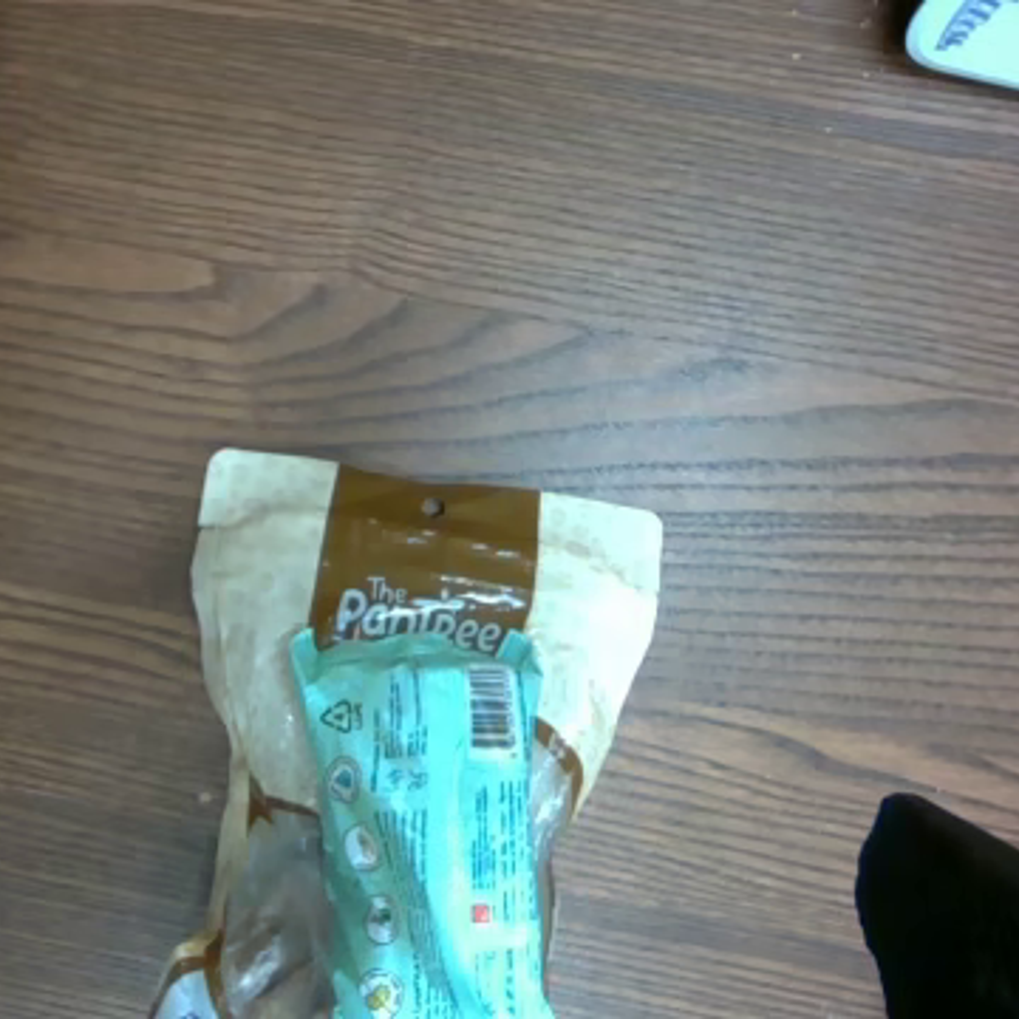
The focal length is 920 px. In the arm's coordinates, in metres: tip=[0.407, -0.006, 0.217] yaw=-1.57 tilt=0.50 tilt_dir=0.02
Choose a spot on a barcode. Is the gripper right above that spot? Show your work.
Barcode: at (493, 677)
Where the gripper would land: (411, 649)
Gap right in the picture ≈ 0.024 m
Gap up in the picture ≈ -0.008 m
Picture right, in the arm's axes = (cos(yaw), sin(yaw)) = (cos(-1.57), sin(-1.57)) = (0.001, -1.000)
Picture up, in the arm's axes = (-sin(yaw), cos(yaw)) = (1.000, 0.001)
Move = gap right × picture right + gap up × picture up = 0.024 × (0.001, -1.000) + (-0.008) × (1.000, 0.001) = (-0.008, -0.024) m
New position = tip + move = (0.407, -0.006) + (-0.008, -0.024) = (0.399, -0.030) m
Length of the move = √((-0.008)² + (-0.024)²) = 0.025 m
Lined up (within 0.02 m)? 0.025 ≥ 0.02, so no
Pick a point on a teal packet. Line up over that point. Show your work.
Teal packet: at (417, 703)
Where the gripper would land: (411, 649)
Gap right in the picture ≈ 0.002 m
Gap up in the picture ≈ -0.015 m
Picture right, in the arm's axes = (cos(yaw), sin(yaw)) = (cos(-1.57), sin(-1.57)) = (0.001, -1.000)
Picture up, in the arm's axes = (-sin(yaw), cos(yaw)) = (1.000, 0.001)
Move = gap right × picture right + gap up × picture up = 0.002 × (0.001, -1.000) + (-0.015) × (1.000, 0.001) = (-0.015, -0.002) m
New position = tip + move = (0.407, -0.006) + (-0.015, -0.002) = (0.392, -0.008) m
Length of the move = √((-0.015)² + (-0.002)²) = 0.015 m
Lined up already (within 0.02 m)? 0.015 < 0.02, so yes
